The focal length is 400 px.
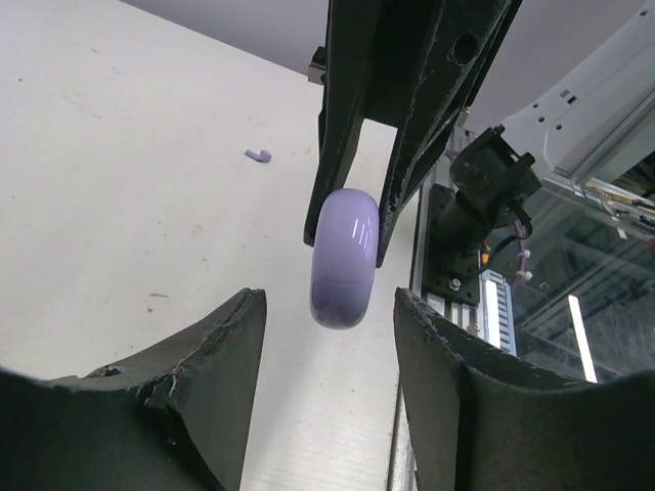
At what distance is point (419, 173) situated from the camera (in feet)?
0.57

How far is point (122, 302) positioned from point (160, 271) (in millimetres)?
44

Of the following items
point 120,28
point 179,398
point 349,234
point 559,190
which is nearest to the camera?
point 179,398

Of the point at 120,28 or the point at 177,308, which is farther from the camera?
the point at 120,28

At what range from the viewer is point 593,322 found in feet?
1.68

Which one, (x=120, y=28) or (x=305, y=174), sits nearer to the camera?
(x=305, y=174)

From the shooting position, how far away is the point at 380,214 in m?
0.15

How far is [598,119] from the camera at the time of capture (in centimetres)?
38.0

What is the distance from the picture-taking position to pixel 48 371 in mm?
294

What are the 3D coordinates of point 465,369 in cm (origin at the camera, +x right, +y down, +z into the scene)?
(2.6, 2.2, 7.5)

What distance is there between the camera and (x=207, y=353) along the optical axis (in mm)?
86

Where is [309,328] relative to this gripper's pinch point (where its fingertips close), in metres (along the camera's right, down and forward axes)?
(-0.017, 0.057, 0.233)

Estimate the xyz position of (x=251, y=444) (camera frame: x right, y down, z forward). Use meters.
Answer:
(-0.058, 0.149, 0.304)

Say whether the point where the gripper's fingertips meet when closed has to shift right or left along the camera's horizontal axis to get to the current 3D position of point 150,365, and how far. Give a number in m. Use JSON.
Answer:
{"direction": "left", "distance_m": 0.034}

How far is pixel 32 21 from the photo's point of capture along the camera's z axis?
0.56m

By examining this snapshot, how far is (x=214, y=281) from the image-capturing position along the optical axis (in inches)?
15.09

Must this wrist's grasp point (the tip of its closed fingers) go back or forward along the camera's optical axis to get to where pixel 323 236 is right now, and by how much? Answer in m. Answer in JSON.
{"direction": "back", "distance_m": 0.025}

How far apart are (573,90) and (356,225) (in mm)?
371

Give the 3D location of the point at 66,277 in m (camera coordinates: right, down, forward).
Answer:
(-0.226, 0.024, 0.342)

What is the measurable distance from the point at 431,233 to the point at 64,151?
43.2cm

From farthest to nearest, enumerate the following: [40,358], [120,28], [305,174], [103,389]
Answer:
[120,28] → [305,174] → [40,358] → [103,389]

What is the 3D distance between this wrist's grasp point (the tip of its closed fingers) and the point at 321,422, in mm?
219

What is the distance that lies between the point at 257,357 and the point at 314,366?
0.772 ft

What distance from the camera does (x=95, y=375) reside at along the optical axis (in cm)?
7.1

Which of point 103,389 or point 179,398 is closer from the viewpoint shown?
point 103,389

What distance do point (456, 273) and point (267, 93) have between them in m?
0.39

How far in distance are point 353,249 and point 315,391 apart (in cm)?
25.5
